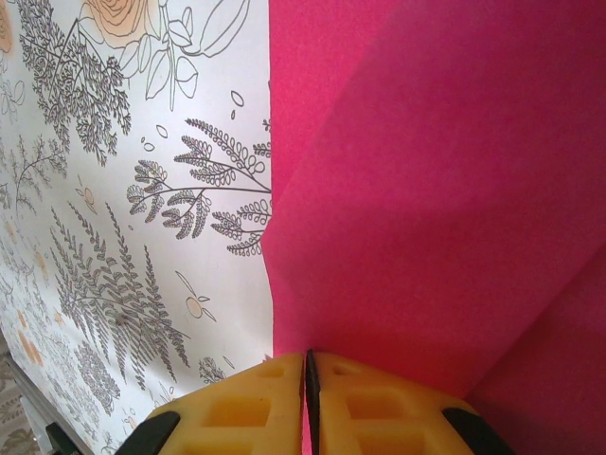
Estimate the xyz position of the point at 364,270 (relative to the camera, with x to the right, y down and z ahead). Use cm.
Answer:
(1.1, 0.8, 7.1)

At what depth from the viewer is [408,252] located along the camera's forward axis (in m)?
0.06

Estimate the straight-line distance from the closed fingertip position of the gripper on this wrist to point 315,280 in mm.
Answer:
27

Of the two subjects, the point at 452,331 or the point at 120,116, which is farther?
the point at 120,116

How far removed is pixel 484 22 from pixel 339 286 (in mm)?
51

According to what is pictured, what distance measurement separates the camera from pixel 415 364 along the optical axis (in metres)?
0.07

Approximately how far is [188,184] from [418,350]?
74 mm

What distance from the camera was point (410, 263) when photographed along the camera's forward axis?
6.5cm

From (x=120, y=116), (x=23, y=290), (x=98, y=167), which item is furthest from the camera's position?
(x=23, y=290)

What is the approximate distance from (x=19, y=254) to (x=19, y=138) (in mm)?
127

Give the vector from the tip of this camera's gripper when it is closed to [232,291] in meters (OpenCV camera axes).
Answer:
(-0.022, -0.017, 0.014)

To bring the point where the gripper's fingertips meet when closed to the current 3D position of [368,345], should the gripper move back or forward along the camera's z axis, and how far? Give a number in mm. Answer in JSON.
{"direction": "back", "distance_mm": 17}

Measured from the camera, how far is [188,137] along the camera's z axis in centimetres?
9.9

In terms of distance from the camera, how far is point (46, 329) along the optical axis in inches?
11.72

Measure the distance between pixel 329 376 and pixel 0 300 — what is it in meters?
0.48

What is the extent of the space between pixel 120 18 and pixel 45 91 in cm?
7.5

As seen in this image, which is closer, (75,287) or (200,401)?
(200,401)

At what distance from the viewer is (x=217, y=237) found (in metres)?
0.10

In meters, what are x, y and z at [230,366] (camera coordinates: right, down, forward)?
(-0.025, 0.046, 0.122)

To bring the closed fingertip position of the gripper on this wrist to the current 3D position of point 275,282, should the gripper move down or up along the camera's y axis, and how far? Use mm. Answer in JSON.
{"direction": "up", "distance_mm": 22}

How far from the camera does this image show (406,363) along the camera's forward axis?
0.07 metres

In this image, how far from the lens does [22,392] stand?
55.1 cm

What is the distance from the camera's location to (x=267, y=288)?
0.10 meters

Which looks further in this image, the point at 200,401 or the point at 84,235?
the point at 84,235

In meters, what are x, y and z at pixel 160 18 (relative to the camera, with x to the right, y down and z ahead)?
(-0.036, -0.052, 0.092)

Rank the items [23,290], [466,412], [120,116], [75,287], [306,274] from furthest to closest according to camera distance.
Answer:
[23,290]
[75,287]
[120,116]
[306,274]
[466,412]

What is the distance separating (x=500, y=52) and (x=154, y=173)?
0.10 m
